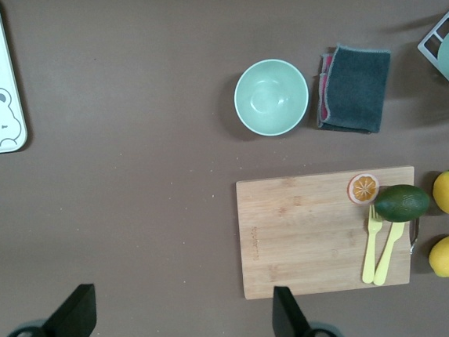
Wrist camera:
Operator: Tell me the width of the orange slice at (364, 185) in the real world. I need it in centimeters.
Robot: 5.7 centimeters
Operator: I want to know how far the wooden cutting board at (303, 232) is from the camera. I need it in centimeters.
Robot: 57.2 centimeters
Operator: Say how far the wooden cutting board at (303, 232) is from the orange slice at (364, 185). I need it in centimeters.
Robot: 14.0 centimeters
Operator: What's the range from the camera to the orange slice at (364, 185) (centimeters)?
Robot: 55.2 centimeters
